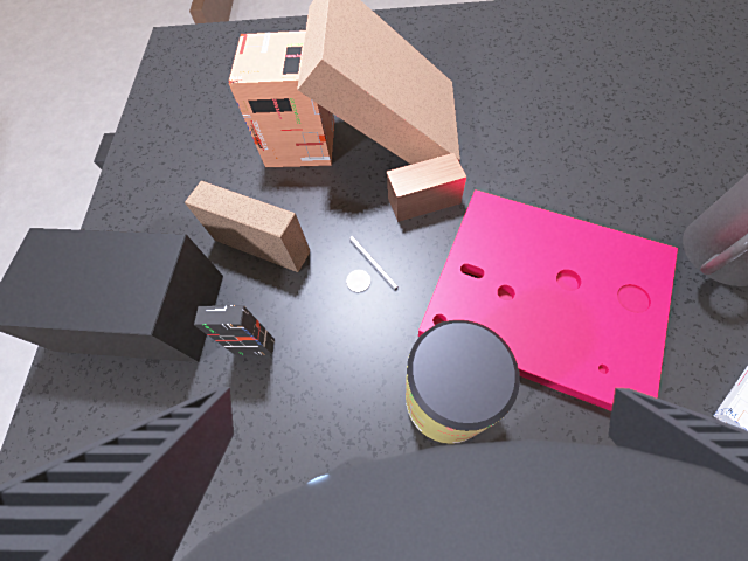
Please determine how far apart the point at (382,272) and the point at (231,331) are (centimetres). 16.1 cm
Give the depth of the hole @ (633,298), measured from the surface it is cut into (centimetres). 0.3 cm
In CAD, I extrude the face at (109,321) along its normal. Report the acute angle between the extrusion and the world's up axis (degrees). 0 degrees
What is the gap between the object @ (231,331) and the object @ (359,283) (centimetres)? 9.0 cm
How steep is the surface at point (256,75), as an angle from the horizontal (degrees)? 0 degrees
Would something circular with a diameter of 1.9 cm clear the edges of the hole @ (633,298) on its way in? Yes
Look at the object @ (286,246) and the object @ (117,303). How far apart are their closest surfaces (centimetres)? 3.4 cm
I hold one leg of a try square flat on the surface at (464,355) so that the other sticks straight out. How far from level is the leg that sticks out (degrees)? 90 degrees
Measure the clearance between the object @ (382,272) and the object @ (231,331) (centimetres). 12.4 cm
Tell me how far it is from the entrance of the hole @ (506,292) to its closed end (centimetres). 1.3 cm
